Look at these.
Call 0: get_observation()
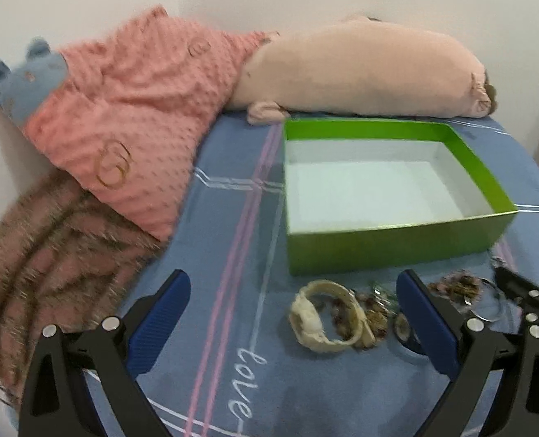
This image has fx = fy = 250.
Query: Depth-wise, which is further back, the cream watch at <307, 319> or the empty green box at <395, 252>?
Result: Probably the empty green box.
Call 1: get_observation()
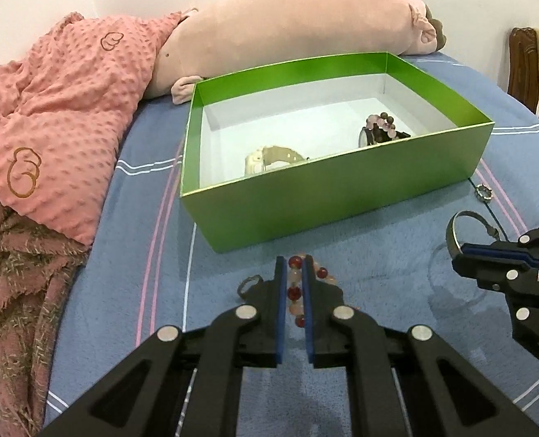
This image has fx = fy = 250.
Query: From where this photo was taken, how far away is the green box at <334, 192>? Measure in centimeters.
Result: 17.5 centimetres or so.
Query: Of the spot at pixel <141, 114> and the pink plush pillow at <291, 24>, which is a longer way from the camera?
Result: It's the spot at pixel <141, 114>.
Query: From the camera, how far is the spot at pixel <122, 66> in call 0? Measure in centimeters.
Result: Around 32.0 centimetres.
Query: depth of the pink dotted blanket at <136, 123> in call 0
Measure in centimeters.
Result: It's about 29.5 centimetres away.
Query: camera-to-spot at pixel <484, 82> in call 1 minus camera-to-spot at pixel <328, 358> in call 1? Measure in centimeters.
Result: My estimate is 28.0 centimetres.
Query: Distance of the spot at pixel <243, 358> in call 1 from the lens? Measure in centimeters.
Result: Approximately 6.9 centimetres.
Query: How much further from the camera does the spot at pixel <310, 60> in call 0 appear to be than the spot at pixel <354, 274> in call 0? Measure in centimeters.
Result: Roughly 17.9 centimetres.
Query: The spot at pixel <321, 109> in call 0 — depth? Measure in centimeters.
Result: 47.3 centimetres.
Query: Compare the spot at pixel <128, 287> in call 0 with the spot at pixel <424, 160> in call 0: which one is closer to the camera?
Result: The spot at pixel <128, 287> in call 0 is closest.
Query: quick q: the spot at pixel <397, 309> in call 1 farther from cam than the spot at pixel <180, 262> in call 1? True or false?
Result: false
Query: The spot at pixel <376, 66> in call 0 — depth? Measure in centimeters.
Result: The camera is 39.6 centimetres from the spot at pixel <376, 66> in call 0.
